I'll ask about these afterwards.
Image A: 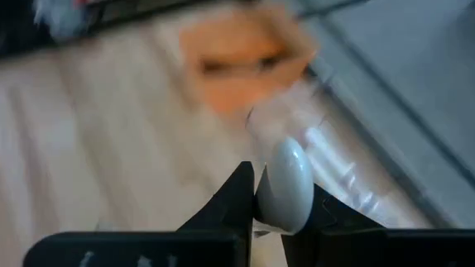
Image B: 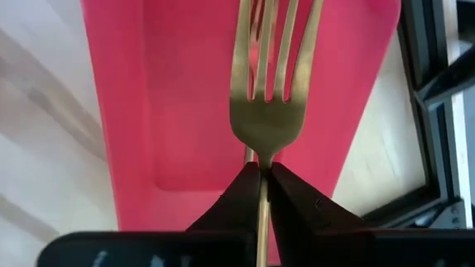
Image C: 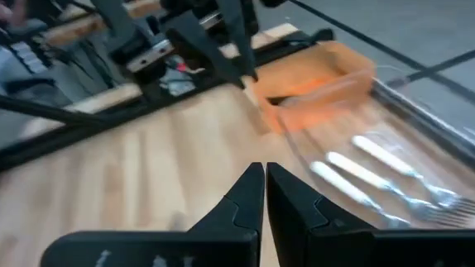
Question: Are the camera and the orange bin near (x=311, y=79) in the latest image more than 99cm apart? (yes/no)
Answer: no

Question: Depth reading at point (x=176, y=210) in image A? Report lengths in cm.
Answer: The depth at point (x=176, y=210) in image A is 33.5cm.

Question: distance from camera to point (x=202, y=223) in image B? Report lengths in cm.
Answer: Point (x=202, y=223) in image B appears at a camera distance of 6.2cm.

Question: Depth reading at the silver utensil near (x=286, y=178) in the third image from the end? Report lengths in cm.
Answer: Seen from the camera, the silver utensil near (x=286, y=178) in the third image from the end lies at a depth of 7.0cm.

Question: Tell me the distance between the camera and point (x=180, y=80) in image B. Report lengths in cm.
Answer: Point (x=180, y=80) in image B sits 18.3cm from the camera.

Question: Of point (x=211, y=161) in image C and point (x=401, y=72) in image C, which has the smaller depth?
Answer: Comparing point (x=211, y=161) in image C and point (x=401, y=72) in image C, the smaller distance from the camera belongs to point (x=211, y=161) in image C.

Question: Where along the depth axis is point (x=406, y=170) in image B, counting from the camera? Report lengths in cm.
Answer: Point (x=406, y=170) in image B is at a depth of 25.6cm.

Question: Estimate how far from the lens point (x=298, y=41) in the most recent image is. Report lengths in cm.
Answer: Relative to the camera, point (x=298, y=41) in the most recent image sits at a depth of 62.9cm.

